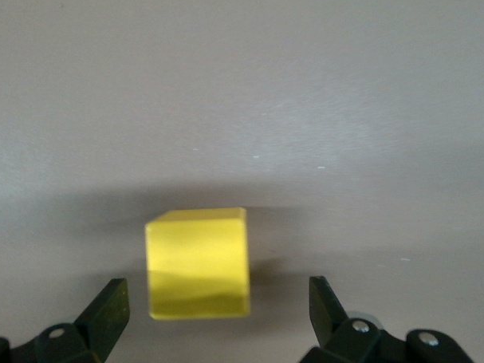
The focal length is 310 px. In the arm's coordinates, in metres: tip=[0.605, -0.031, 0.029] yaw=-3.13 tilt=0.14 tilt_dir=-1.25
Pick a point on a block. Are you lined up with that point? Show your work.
Block: at (196, 264)
Spot straight below the gripper: (219, 285)
Offset right in the picture ≈ -0.010 m
Offset up in the picture ≈ 0.014 m
Picture right, in the arm's axes = (cos(yaw), sin(yaw)) = (cos(-3.13), sin(-3.13)) = (-1.000, -0.012)
Picture up, in the arm's axes = (-sin(yaw), cos(yaw)) = (0.012, -1.000)
Move = offset right · picture right + offset up · picture up = -0.010 · (-1.000, -0.012) + 0.014 · (0.012, -1.000) = (0.010, -0.014) m
Goal = tip + move = (0.605, -0.031) + (0.010, -0.014) = (0.615, -0.045) m
Length of the move = √(0.010² + (-0.014)²) = 0.017 m
Lined up (within 0.02 m)? 0.017 < 0.02, so yes
